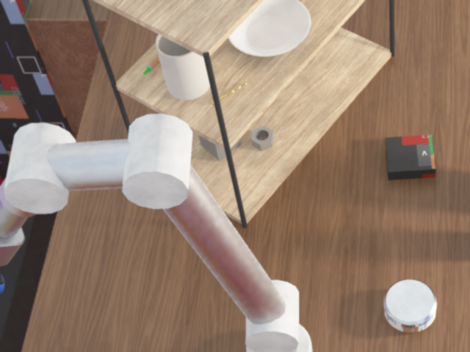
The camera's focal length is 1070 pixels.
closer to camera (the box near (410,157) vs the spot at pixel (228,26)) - the spot at pixel (228,26)
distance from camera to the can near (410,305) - 1.73 m
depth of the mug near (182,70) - 1.71 m
